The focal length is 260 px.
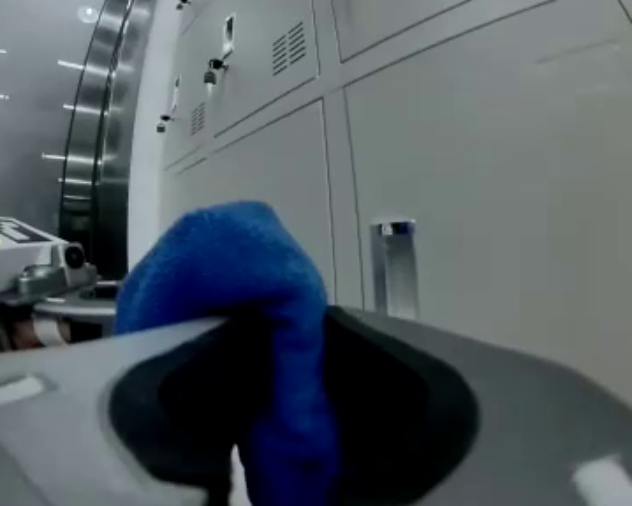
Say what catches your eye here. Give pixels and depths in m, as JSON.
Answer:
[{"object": "door", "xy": [539, 187], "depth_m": 0.150}, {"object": "cloth", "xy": [298, 388], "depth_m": 0.102}]

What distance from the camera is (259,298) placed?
3.58 inches

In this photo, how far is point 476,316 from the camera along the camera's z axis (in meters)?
0.19

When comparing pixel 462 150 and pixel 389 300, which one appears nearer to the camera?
pixel 462 150

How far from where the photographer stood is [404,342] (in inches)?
3.08

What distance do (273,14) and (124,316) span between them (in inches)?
17.56

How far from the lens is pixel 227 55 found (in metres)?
0.40

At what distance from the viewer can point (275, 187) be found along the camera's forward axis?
32.6 centimetres

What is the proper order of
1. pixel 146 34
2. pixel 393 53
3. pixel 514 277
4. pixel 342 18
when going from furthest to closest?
pixel 146 34 > pixel 342 18 > pixel 393 53 > pixel 514 277

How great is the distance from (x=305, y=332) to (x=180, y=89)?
0.74 meters

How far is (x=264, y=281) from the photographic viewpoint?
0.09 metres

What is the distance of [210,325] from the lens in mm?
82

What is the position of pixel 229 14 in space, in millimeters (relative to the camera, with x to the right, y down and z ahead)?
(-180, -486, 390)

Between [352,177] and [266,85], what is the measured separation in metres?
0.21

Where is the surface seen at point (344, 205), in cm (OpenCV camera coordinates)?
(2.8, -4.6, 26.0)

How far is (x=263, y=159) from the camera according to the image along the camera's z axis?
0.34 metres

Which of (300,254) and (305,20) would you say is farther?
(305,20)

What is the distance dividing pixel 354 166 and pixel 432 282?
4.96 inches
